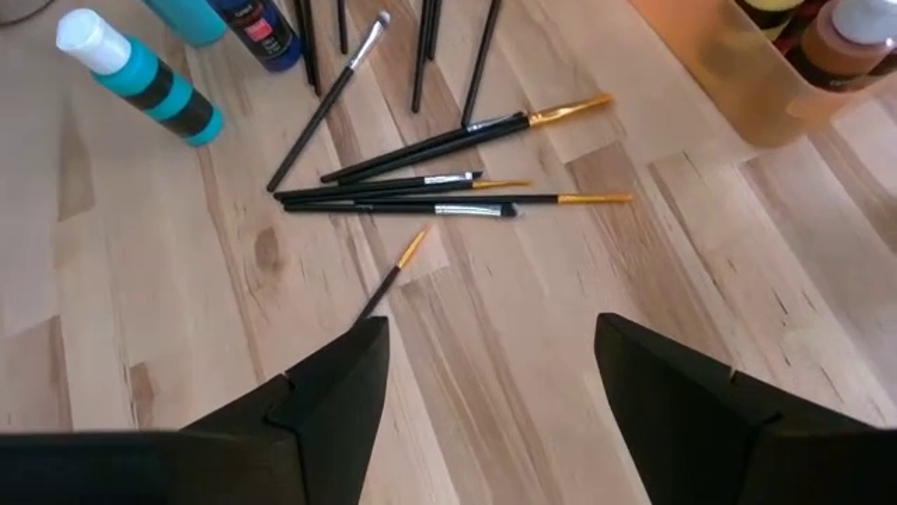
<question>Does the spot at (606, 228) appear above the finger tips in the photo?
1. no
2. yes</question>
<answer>2</answer>
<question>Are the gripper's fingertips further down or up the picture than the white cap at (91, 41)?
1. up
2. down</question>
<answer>2</answer>
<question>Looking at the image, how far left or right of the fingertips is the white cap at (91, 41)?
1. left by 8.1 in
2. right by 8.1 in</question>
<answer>1</answer>
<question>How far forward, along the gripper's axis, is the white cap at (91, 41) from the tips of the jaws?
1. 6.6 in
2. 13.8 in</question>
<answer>1</answer>
